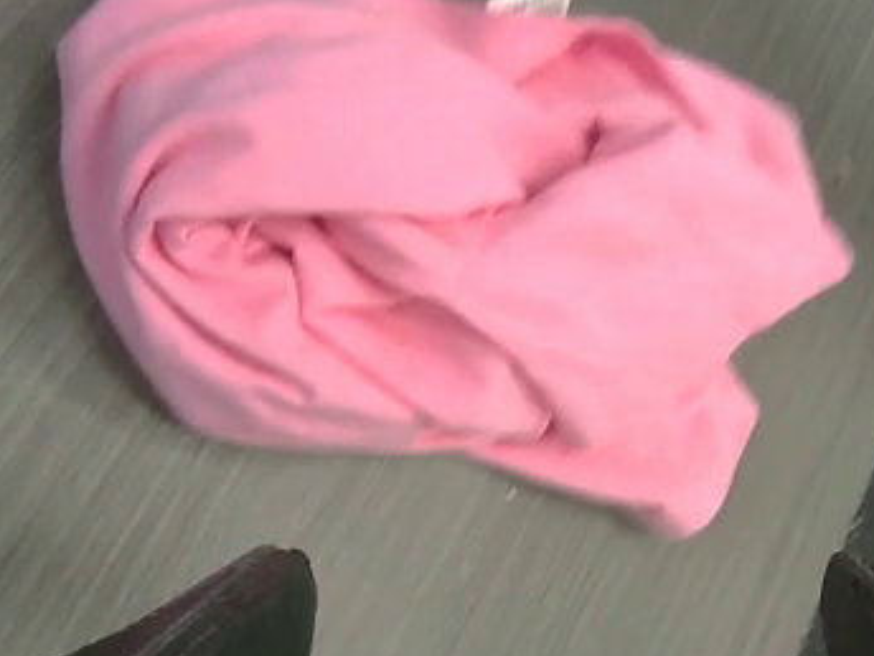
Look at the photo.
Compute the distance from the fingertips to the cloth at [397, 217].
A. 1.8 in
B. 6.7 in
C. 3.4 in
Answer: B
